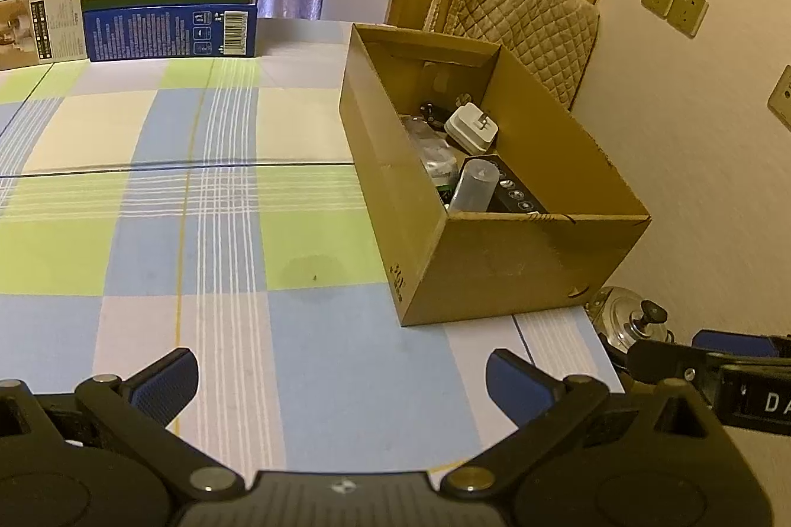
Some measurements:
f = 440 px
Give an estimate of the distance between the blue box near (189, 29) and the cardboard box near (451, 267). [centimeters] 55.6 centimeters
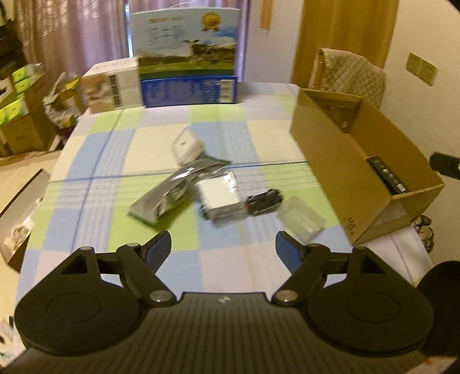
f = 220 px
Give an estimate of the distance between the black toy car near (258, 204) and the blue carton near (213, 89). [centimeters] 39.4 centimeters
